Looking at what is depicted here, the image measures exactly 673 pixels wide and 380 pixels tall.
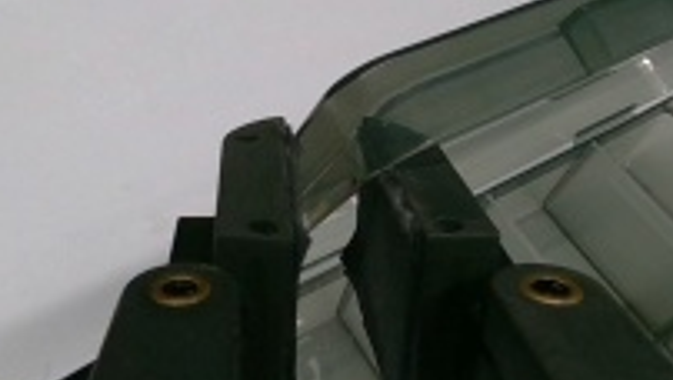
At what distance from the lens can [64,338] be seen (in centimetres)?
22.6

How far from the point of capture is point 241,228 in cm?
8.2

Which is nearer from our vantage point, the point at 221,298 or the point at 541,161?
the point at 221,298

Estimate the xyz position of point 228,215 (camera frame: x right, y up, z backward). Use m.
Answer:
(-0.013, -0.003, -0.085)

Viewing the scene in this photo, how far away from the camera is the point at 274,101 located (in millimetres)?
296

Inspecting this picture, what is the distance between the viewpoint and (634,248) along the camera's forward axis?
257 mm

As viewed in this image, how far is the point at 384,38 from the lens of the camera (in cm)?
32.7

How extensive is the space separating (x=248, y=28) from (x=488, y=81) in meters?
0.232

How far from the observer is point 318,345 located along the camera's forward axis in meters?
0.239

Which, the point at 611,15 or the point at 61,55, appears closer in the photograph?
the point at 611,15

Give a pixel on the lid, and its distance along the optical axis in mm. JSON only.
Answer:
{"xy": [608, 35], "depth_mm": 105}

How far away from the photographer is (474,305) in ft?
0.274

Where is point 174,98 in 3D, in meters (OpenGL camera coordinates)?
(-0.066, 0.037, -0.288)

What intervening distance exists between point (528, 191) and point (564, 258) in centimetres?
2.9

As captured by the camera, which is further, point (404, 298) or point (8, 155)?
point (8, 155)

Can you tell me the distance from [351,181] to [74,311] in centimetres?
16.5

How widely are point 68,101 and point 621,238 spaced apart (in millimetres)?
212

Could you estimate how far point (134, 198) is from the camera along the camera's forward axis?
0.851 ft
